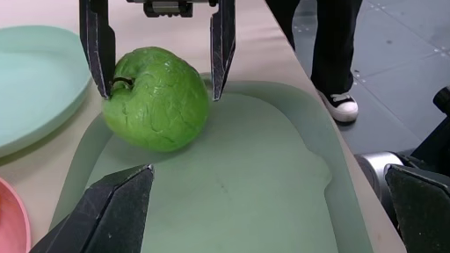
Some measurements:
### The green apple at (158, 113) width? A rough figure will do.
Roughly 66 mm

